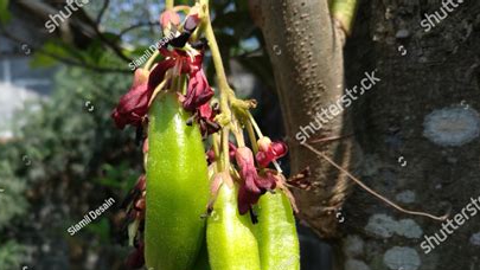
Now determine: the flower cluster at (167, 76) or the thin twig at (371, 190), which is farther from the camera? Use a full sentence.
Out of the flower cluster at (167, 76) and the thin twig at (371, 190), the one further from the camera is the thin twig.
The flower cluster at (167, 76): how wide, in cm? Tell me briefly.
The flower cluster at (167, 76) has a width of 2.9cm.
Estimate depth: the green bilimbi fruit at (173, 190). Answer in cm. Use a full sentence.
In this image, the depth of the green bilimbi fruit at (173, 190) is roughly 29.9cm.
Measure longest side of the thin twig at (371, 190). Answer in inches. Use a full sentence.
The span of the thin twig at (371, 190) along its longest direction is 2.5in.
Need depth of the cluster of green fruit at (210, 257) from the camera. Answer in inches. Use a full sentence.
From the viewpoint of this photo, the cluster of green fruit at (210, 257) is 12.2in away.
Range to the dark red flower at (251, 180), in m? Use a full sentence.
The dark red flower at (251, 180) appears at a camera distance of 0.309m.
